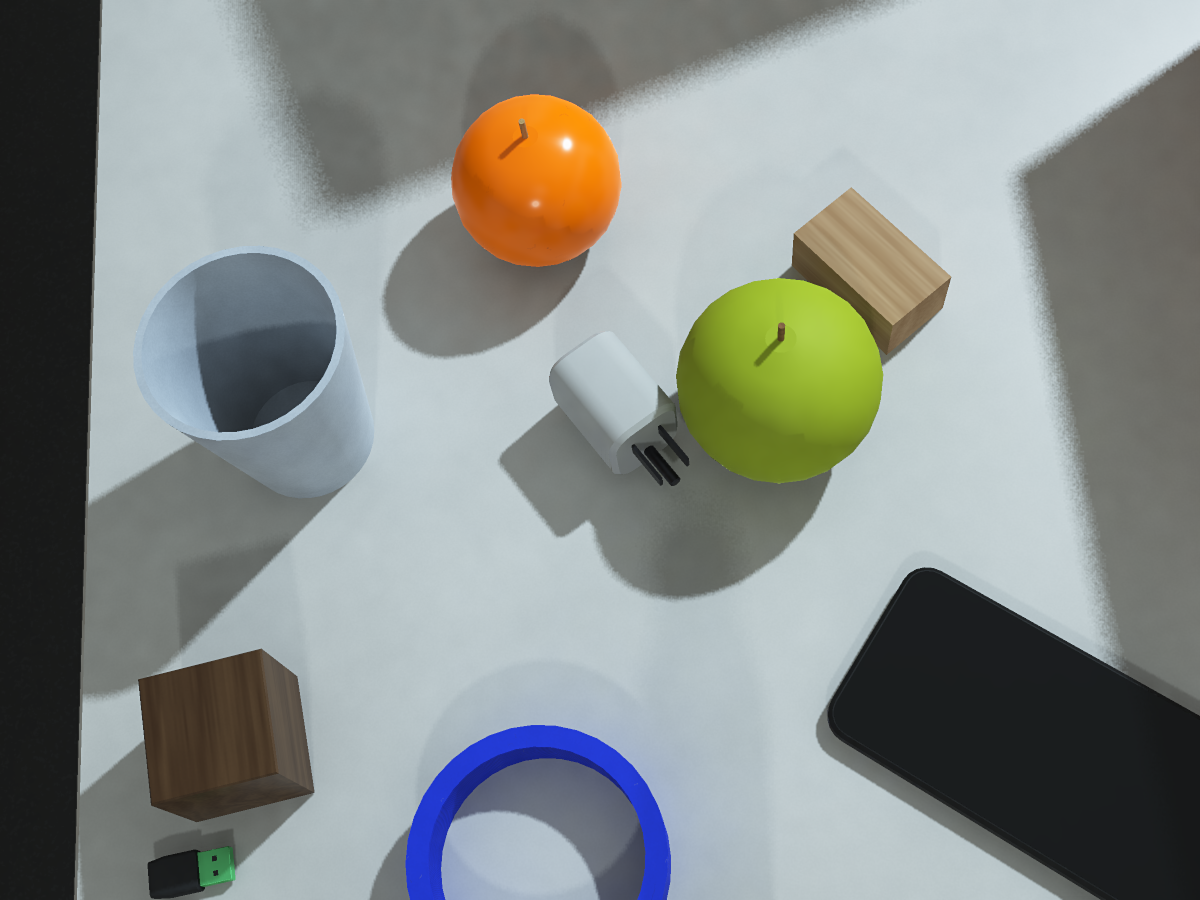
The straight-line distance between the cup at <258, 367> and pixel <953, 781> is 31.1 cm.
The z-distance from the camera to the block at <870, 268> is 55.9 cm.
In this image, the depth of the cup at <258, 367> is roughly 57.1 cm.
